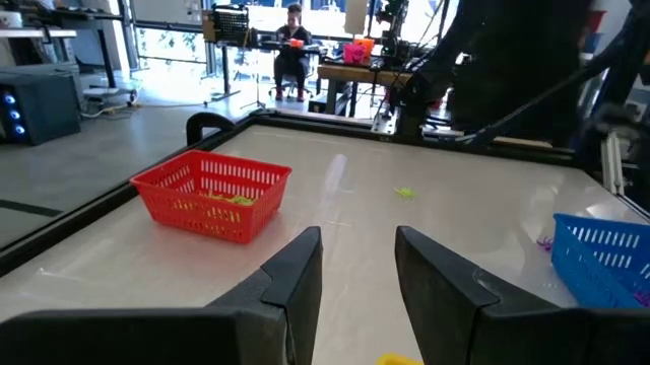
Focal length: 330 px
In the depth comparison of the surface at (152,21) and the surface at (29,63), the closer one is the surface at (29,63).
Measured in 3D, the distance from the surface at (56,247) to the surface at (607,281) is 1.7 ft.
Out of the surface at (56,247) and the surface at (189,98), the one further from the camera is the surface at (189,98).
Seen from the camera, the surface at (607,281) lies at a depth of 0.9 ft.
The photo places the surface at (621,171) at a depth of 2.0 ft.
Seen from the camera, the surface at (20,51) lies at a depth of 7.6 ft.
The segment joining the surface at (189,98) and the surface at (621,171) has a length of 11.2 ft.
